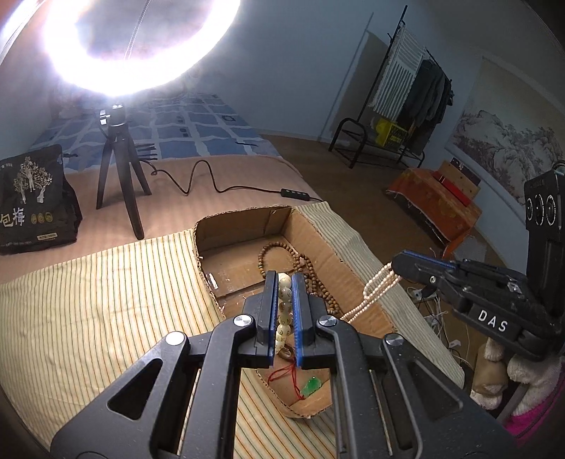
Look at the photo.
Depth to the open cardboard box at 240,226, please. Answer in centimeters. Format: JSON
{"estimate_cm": 31.7}
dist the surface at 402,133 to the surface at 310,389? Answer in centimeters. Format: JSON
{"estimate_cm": 236.3}
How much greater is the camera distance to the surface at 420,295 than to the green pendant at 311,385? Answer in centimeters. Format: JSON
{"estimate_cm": 60.1}
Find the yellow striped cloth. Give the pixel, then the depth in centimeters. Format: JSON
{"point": [105, 300], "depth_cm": 19.3}
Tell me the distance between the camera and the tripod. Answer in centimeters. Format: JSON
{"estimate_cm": 25.1}
